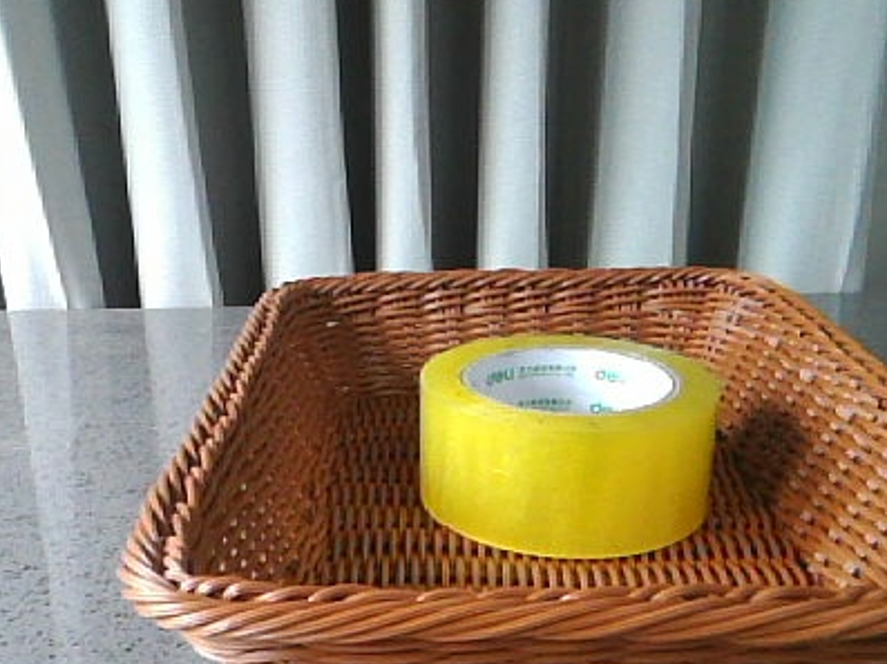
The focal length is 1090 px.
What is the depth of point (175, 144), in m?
0.72
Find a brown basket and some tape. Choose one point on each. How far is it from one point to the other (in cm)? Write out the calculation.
Brown basket: pixel (876, 566), depth ~ 34.2 cm
Tape: pixel (568, 446), depth ~ 36.9 cm
Offset across the image ~ 9.9 cm
Depth offset = 36.9 - 34.2 = 2.7 cm
Straight-line distance = sqrt(offset across the image**2 + depth offset**2) = sqrt(9.9**2 + 2.7**2) = 10.3 cm
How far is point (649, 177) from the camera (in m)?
0.74
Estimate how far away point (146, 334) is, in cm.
70.4
